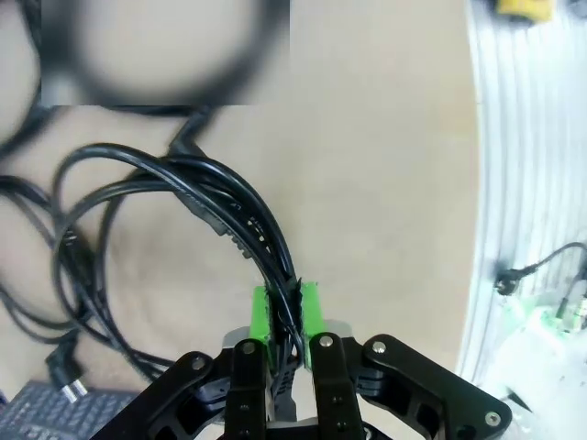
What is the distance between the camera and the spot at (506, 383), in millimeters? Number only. 445
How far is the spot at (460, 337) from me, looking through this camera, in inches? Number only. 11.0
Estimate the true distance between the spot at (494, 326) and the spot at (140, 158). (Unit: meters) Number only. 0.544
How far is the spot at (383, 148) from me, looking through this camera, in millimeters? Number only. 219
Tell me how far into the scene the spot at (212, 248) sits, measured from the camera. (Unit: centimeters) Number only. 23.7
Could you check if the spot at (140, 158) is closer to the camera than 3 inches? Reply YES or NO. NO.
